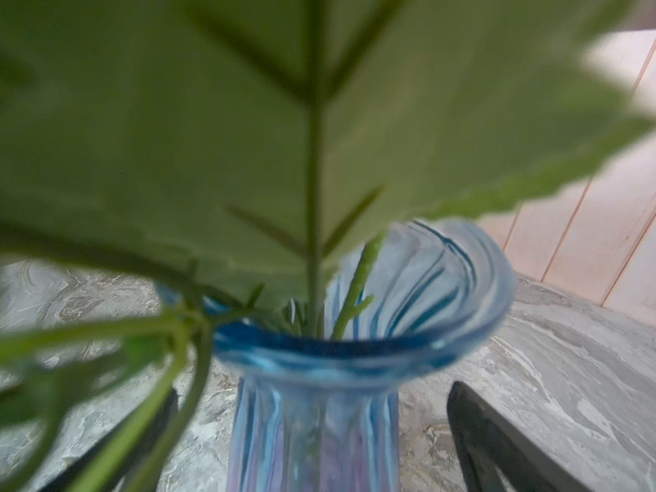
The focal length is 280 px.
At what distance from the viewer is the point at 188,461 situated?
219mm

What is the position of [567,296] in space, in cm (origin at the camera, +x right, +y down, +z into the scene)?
(36.4, 7.2, 44.7)

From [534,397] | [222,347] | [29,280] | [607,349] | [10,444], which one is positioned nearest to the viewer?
[222,347]

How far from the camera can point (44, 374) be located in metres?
0.054

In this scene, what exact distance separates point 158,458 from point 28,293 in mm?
480

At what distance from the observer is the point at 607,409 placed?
292 mm

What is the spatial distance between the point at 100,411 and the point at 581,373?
49.9 centimetres

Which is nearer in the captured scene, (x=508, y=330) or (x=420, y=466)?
(x=420, y=466)

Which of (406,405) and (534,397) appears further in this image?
(534,397)

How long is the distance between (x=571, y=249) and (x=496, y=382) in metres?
0.302

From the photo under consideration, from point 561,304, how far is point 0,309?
78.7 centimetres

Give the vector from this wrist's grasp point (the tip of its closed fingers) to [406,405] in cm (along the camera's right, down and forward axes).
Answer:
(8.3, 9.7, 18.1)

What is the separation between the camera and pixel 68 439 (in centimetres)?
22.2

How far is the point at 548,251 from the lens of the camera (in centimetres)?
49.6

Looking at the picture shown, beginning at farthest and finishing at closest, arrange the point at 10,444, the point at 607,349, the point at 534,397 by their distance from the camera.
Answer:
the point at 607,349 → the point at 534,397 → the point at 10,444

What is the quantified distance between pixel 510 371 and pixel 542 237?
0.280m

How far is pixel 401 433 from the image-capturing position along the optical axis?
10.01 inches

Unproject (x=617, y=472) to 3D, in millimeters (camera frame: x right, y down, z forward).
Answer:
(236, 173, 246)

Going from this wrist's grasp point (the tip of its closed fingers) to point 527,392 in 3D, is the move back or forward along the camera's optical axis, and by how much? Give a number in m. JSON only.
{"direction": "forward", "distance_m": 0.205}

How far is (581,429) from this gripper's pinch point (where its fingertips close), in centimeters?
31.9

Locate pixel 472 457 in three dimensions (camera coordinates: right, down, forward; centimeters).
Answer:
(4.4, 6.0, 8.8)

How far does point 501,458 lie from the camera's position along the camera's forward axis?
0.252 feet

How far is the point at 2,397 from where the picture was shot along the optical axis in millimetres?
51

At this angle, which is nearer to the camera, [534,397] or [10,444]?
[10,444]

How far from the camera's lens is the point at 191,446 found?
0.229 m

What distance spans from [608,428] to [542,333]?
4.51 inches

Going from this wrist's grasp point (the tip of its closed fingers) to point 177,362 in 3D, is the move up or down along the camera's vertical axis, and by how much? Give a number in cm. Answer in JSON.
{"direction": "up", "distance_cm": 1.9}
